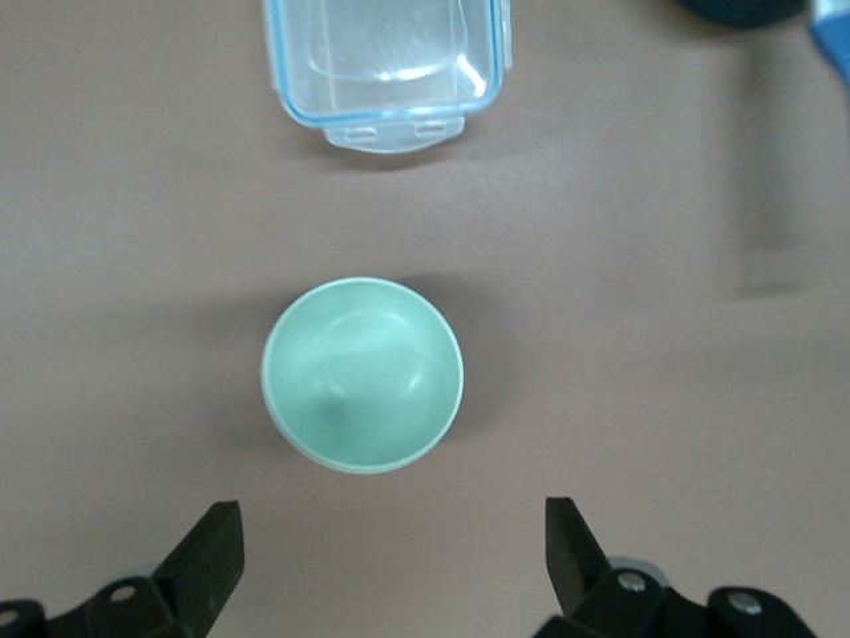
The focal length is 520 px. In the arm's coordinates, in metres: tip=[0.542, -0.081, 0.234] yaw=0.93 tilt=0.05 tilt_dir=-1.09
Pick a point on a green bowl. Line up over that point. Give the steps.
Green bowl: pixel (361, 358)
Where the gripper would land: (417, 353)
Gap right in the picture ≈ -0.042 m
Gap up in the picture ≈ -0.004 m
Picture right, in the arm's axes = (cos(yaw), sin(yaw)) = (cos(0.93), sin(0.93)) = (0.598, 0.802)
Picture up, in the arm's axes = (-sin(yaw), cos(yaw)) = (-0.802, 0.598)
Move = gap right × picture right + gap up × picture up = -0.042 × (0.598, 0.802) + (-0.004) × (-0.802, 0.598) = (-0.022, -0.036) m
New position = tip + move = (0.542, -0.081) + (-0.022, -0.036) = (0.520, -0.117) m
Distance to move = √((-0.022)² + (-0.036)²) = 0.042 m
Lined up to begin with (within 0.02 m)? 0.042 ≥ 0.02, so no
